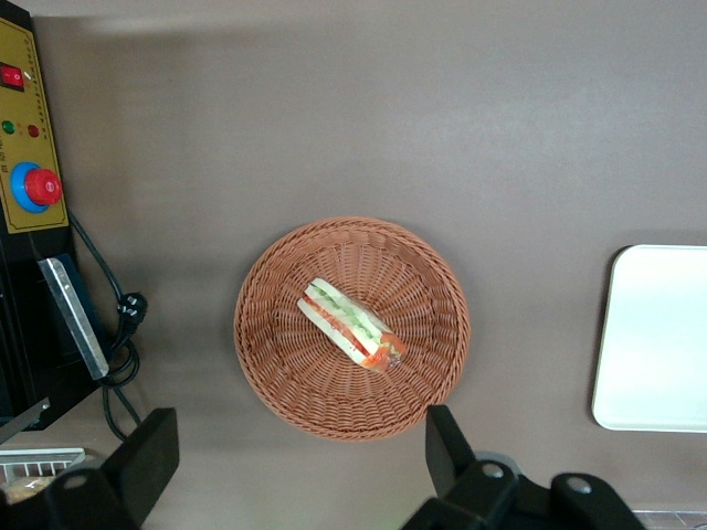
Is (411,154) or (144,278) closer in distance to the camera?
(411,154)

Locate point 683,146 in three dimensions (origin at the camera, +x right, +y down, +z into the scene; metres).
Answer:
(0.409, -0.156, 0.533)

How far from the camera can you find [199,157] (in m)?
0.550

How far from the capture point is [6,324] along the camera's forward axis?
45.1 centimetres

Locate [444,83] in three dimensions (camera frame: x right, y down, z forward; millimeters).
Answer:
(108, -230, 525)

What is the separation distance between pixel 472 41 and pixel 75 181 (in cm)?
53.6

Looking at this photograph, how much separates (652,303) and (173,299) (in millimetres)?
647

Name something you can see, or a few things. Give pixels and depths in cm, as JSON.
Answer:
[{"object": "sandwich", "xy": [352, 325], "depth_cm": 48.3}]

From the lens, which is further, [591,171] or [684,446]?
[684,446]

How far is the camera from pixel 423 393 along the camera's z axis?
1.849 feet

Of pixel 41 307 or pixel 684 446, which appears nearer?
pixel 41 307

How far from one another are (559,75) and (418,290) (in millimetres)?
316

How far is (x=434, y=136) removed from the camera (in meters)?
0.537

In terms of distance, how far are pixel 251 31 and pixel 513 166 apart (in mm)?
364

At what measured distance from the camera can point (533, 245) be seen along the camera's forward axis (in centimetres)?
56.2

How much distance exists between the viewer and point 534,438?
0.620 m

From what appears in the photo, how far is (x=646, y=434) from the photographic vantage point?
61.3 centimetres

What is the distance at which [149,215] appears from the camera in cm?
56.6
